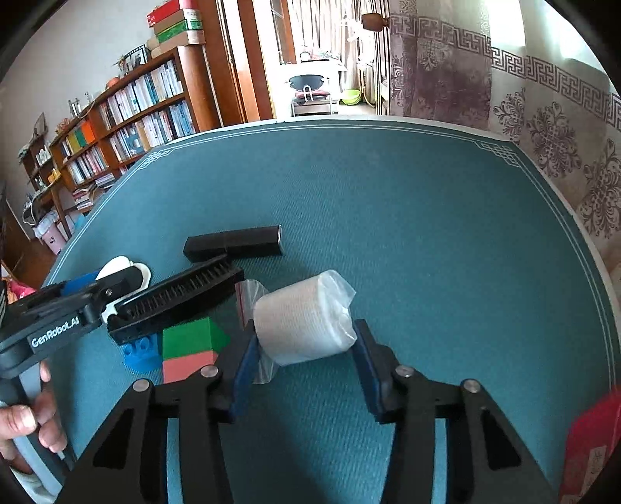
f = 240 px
Between the point at (464,318) and the point at (241,130), which is nearer the lens? Format: JSON
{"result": "point at (464,318)"}
Relative to the point at (495,271), how far back does the point at (455,123) sit? Report lengths in inches. Format: JSON
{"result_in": 7.8}
Compare the point at (164,183) with the point at (148,221): which one is closer to the camera? Format: JSON
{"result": "point at (148,221)"}
Looking at this photo, what's the depth of the point at (467,404)? Report lengths in inches. Format: JSON
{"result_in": 2.1}
How far does the point at (464,318) sit from the point at (495,271)? Report lengths in inches. Format: JSON
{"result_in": 2.2}
Can you estimate how far the point at (467,404) is from the point at (164,183)? Report lengths in inches. Format: JSON
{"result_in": 15.3}
